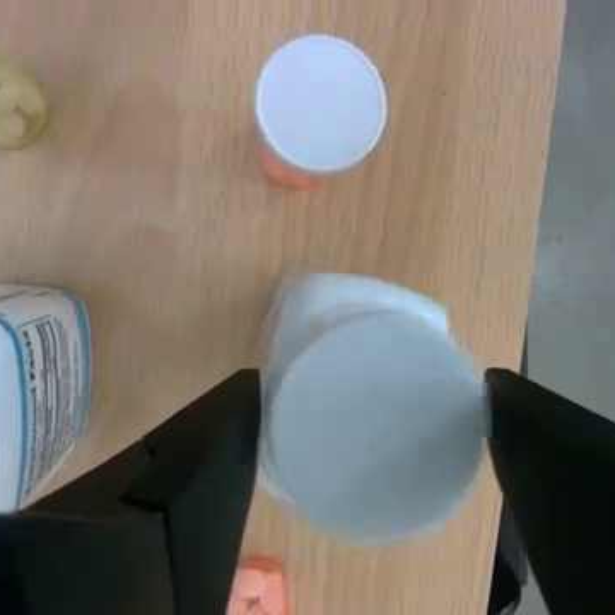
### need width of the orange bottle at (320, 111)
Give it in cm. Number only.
2.6

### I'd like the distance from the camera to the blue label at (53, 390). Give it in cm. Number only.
13.1

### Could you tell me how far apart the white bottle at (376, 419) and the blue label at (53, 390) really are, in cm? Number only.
8.3

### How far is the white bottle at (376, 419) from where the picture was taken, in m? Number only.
0.094

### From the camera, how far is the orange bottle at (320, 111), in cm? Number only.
10.8

